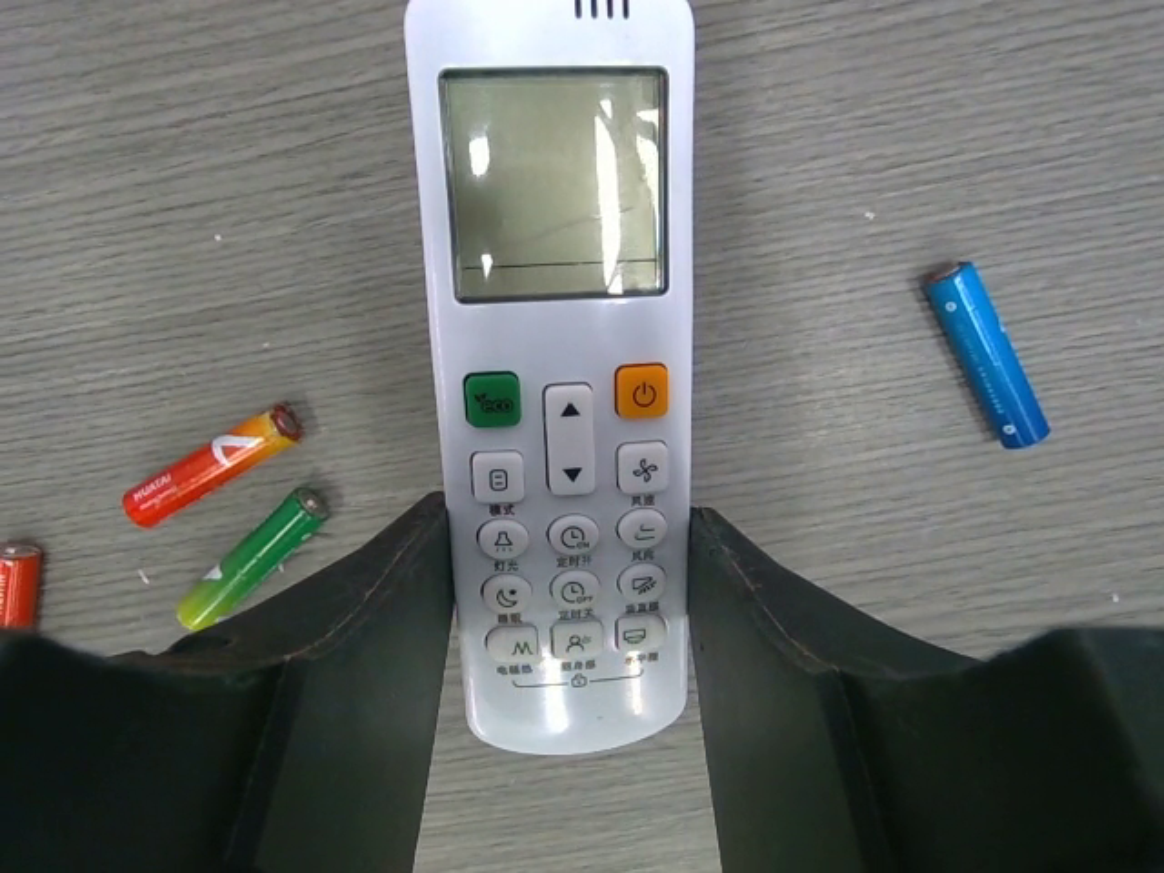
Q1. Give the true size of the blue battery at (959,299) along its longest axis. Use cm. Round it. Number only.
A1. 4

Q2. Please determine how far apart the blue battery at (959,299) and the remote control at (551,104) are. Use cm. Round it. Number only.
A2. 10

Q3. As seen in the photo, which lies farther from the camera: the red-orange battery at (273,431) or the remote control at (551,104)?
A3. red-orange battery

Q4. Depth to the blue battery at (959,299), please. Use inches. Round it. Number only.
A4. 6

